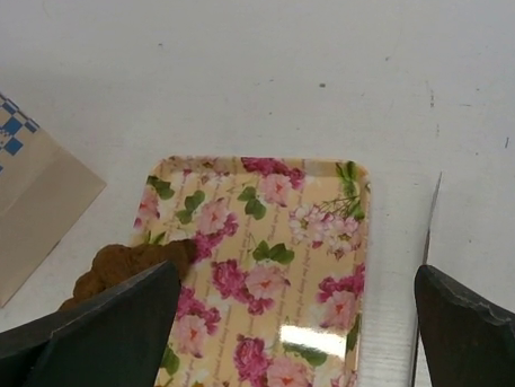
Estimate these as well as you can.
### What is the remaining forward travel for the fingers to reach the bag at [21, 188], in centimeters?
I'd say 17.4 cm.

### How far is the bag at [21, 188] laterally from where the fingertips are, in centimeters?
Roughly 24.1 cm left for the bag at [21, 188].

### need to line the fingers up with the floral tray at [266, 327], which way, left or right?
Easy: left.

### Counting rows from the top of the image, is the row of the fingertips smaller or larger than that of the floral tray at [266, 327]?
The row number is smaller for the fingertips.

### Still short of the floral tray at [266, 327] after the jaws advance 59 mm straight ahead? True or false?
True

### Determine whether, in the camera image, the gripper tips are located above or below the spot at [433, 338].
In the camera image, the gripper tips are above the spot at [433, 338].

